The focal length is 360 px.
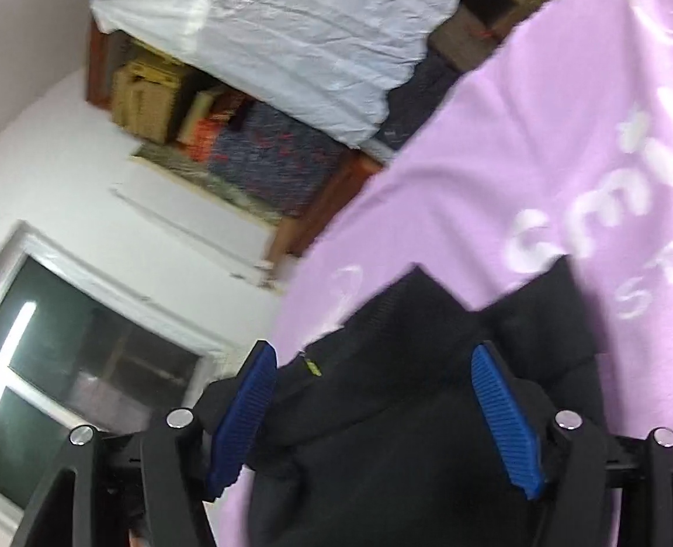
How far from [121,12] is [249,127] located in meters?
0.741

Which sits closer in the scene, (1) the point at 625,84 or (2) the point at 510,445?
(2) the point at 510,445

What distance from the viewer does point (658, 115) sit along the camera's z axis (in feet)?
0.439

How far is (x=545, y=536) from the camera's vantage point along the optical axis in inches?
1.56

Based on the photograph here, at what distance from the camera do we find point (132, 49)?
1.262 metres

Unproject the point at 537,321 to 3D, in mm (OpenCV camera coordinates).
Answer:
(98, 25, 156)

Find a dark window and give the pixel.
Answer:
[56,371]

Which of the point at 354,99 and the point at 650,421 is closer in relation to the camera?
the point at 650,421

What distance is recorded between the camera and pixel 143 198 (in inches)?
56.05

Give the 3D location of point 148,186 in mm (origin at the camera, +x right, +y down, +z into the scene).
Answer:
(-876, -386, 1454)

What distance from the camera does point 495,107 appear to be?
33.4cm

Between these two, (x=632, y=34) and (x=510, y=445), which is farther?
(x=632, y=34)

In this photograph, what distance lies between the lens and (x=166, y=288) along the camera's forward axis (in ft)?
4.534

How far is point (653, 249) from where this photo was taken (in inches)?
4.90

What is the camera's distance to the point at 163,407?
127.8 centimetres

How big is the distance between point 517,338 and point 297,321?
51.4 centimetres

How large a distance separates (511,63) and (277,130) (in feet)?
3.773

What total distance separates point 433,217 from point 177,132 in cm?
162.4

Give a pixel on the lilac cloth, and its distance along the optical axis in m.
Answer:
(670, 284), 0.110 m
